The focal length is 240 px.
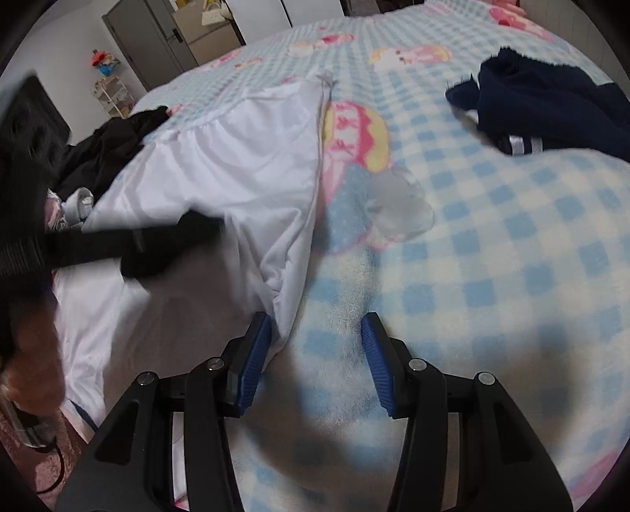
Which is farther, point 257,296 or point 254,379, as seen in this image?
point 257,296

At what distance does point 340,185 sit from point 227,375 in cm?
12.9

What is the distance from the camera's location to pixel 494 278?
0.090m

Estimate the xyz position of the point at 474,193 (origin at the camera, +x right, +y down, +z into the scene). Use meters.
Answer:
(0.095, -0.037, 0.117)

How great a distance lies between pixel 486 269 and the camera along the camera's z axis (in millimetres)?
96

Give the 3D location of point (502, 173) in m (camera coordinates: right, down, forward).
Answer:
(0.114, -0.050, 0.106)

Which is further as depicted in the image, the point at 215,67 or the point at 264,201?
the point at 215,67

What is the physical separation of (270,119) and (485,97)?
0.752 ft

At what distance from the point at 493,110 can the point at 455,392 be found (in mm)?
166

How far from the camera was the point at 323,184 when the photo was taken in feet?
0.520

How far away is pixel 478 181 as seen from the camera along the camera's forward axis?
0.388 feet

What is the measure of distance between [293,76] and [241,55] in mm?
702

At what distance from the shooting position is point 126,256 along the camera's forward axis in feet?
0.325

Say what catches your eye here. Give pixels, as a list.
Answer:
- grey door (145, 43)
- small shelf rack (114, 96)

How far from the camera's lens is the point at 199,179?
235 mm

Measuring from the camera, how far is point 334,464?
0.257ft

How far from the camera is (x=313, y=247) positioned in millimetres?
136

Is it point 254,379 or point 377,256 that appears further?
point 377,256
